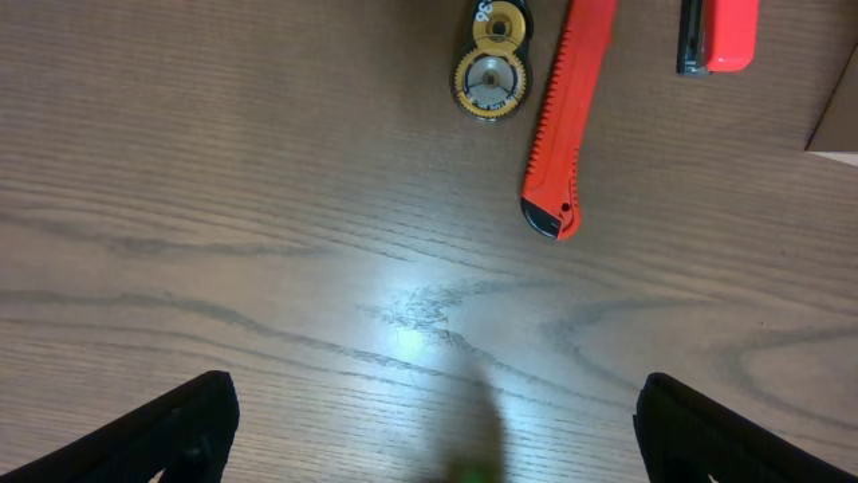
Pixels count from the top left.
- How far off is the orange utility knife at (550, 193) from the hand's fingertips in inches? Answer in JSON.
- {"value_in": 7.3}
